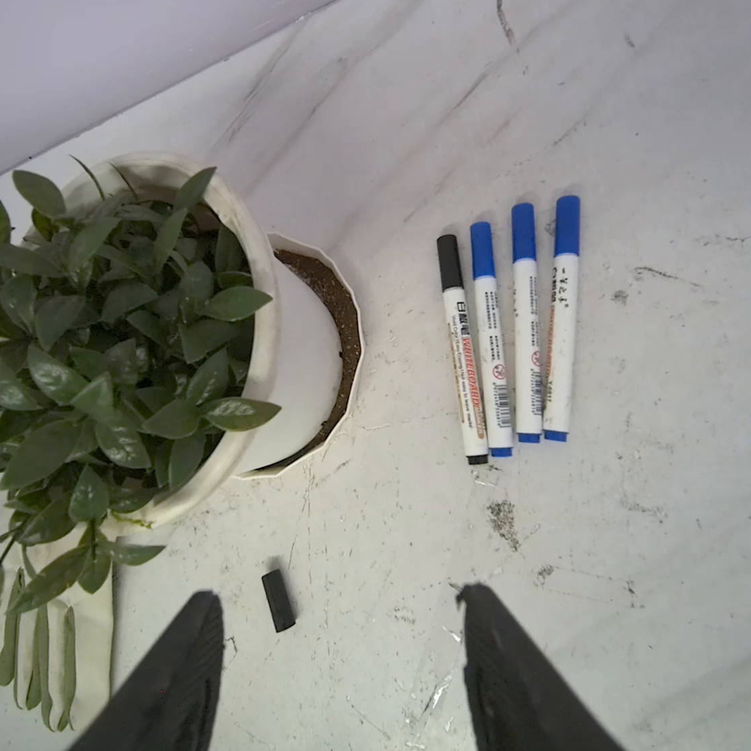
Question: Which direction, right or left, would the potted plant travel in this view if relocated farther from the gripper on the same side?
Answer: Left

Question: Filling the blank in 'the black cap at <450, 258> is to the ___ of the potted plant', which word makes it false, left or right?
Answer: Left

